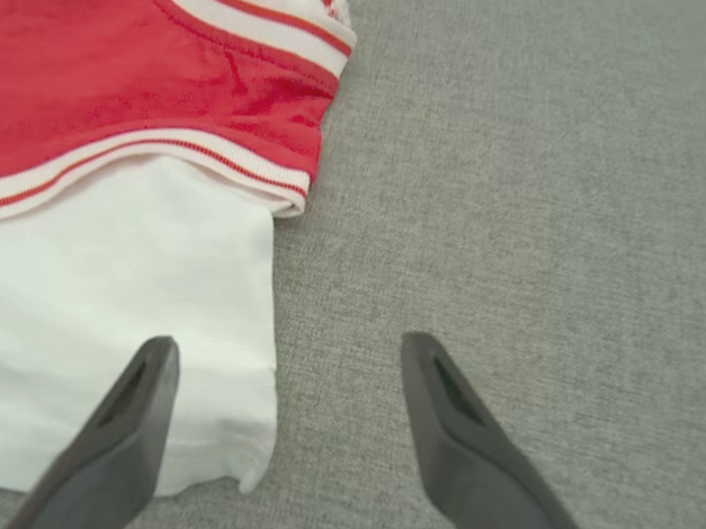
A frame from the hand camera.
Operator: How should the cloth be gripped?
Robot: Pinch an edge gently and lift slowly.
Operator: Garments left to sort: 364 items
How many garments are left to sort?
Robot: There are 364 items left to sort.
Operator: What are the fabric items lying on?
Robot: The red and white fabric items are lying on a grey, woven-looking surface.
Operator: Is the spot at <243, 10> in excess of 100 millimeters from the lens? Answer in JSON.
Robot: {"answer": true}
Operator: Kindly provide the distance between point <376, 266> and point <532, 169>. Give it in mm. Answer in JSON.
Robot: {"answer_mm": 72}
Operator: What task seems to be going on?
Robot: Handling clothes, perhaps folding or sorting.
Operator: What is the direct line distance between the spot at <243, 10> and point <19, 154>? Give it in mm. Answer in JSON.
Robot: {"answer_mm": 92}
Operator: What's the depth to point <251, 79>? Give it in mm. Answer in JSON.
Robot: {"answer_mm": 193}
